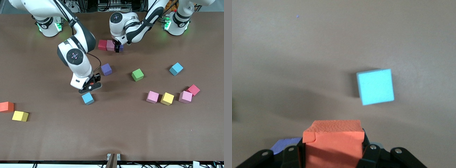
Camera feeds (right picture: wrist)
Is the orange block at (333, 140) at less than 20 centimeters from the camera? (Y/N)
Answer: Y
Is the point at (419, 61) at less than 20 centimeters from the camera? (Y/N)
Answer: N
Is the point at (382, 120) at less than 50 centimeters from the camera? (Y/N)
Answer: Y
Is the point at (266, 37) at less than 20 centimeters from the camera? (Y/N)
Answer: N
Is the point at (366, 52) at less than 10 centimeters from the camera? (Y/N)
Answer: N
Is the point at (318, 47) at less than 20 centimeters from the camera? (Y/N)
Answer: N
